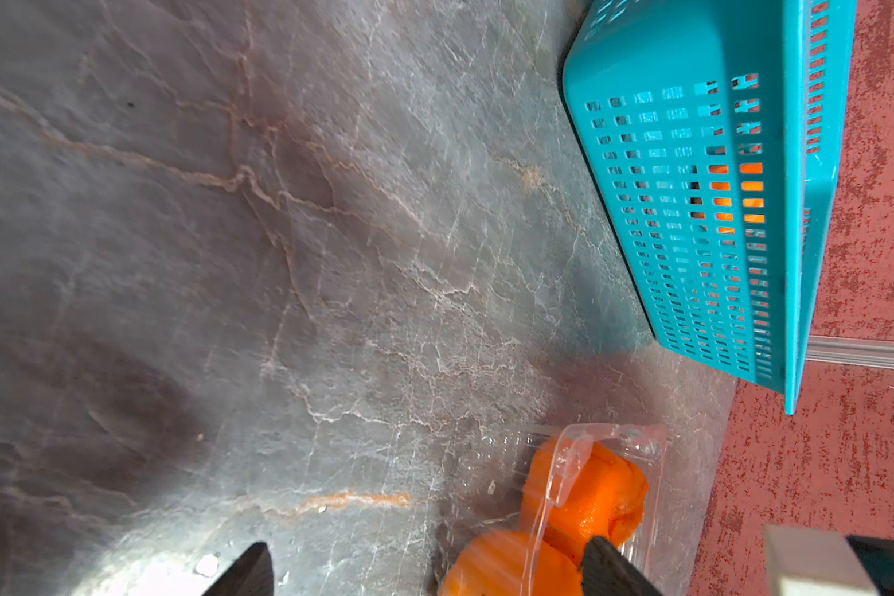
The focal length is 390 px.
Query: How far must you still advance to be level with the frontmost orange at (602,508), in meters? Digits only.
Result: 0.09
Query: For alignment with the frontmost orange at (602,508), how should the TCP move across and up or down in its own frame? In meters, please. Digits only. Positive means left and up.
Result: -0.09, -0.08
